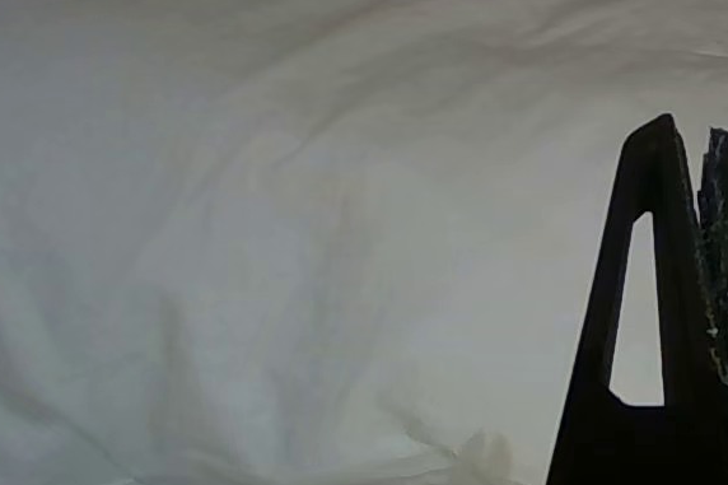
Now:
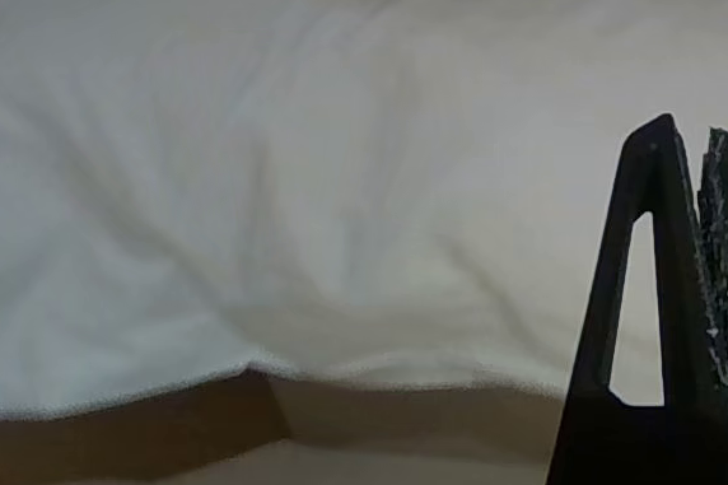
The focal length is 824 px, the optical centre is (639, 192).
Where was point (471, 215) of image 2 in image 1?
[428, 385]
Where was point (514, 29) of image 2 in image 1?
[481, 155]
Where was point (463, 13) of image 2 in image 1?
[419, 134]
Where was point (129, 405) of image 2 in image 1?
out of view
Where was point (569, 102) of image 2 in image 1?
[547, 248]
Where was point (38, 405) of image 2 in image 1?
out of view
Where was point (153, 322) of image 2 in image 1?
out of view
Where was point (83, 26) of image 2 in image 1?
out of view
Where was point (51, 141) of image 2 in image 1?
out of view
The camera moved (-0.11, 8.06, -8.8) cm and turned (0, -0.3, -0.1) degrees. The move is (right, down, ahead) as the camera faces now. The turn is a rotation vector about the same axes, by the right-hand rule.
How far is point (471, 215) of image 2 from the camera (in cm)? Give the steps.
Same point in image 1: (428, 385)
Lens distortion: small
Corrected for the turn = (428, 385) rotated by (0, 0.3, 0.1) degrees = (432, 384)
Disparity in y = 384 - 215 = 169 px
Pixels from centre = 384 - 192 = 192 px
Depth = (focal length · move down - pixels from centre · move ahead) / disparity = (824 · 8.06 - 192 · (-8.8)) / 169 = (6641.44 - (-1689.6)) / 169 = 8331.04 / 169 = 49.3 cm
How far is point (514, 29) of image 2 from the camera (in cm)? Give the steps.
Same point in image 1: (481, 155)
Lens distortion: small
Corrected for the turn = (481, 155) rotated by (0, 0.3, 0.1) degrees = (486, 155)
Disparity in y = 155 - 29 = 126 px
Pixels from centre = 155 - 192 = -37 px
Depth = (focal length · move down - pixels from centre · move ahead) / disparity = (824 · 8.06 - (-37) · (-8.8)) / 126 = (6641.44 - 325.6) / 126 = 6315.84 / 126 = 50.1 cm
